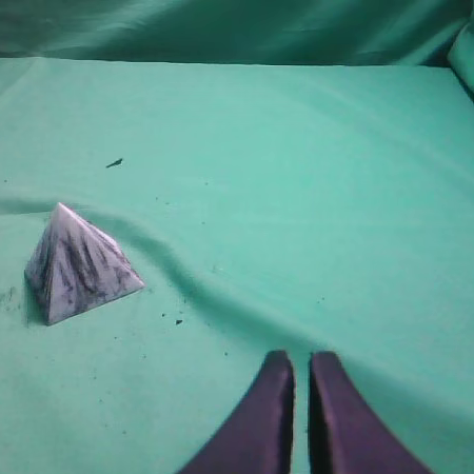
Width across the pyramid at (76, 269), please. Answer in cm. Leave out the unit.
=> 6.3
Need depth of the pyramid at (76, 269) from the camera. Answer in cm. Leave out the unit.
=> 31.8
